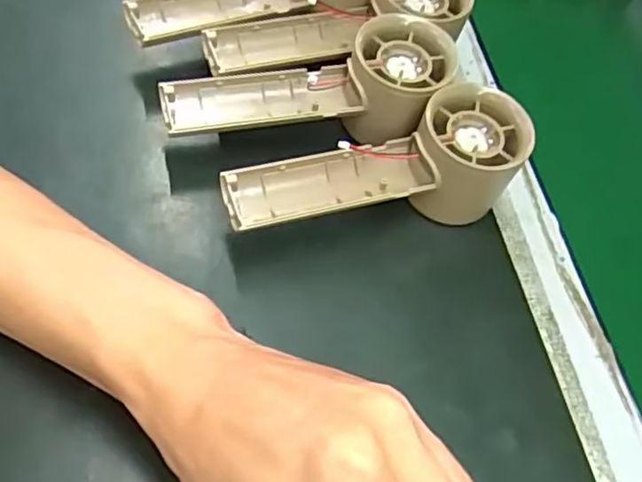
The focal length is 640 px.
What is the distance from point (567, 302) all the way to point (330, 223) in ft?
0.444

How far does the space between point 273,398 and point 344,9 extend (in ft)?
0.872

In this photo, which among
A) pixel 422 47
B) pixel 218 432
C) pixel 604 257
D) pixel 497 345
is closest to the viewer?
pixel 218 432

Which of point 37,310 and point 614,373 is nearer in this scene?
point 37,310

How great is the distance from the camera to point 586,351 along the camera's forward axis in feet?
1.085

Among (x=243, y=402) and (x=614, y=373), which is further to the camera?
(x=614, y=373)

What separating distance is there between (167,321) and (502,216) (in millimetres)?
210

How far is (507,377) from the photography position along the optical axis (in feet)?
1.022

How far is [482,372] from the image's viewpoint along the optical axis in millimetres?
309

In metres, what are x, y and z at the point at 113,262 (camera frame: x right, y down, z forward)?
(-0.082, 0.009, 0.250)

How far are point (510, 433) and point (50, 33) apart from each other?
0.403 meters

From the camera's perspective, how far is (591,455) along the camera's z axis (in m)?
0.304

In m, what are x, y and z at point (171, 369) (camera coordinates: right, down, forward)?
(-0.051, 0.044, 0.216)

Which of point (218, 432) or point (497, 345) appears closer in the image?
point (218, 432)

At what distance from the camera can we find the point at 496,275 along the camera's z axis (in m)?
0.345

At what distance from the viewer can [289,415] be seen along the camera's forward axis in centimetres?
19.2

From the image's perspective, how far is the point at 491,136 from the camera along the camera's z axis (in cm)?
33.4

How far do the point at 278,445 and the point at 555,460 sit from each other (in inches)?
6.73

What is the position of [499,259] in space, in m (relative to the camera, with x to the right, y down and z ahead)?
(0.099, 0.010, 0.352)

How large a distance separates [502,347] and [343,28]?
20.7 cm

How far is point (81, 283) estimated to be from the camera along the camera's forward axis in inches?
9.38

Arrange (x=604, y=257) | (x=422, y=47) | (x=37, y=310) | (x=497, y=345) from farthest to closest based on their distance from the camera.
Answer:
(x=604, y=257) → (x=422, y=47) → (x=497, y=345) → (x=37, y=310)

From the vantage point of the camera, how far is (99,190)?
1.071 ft
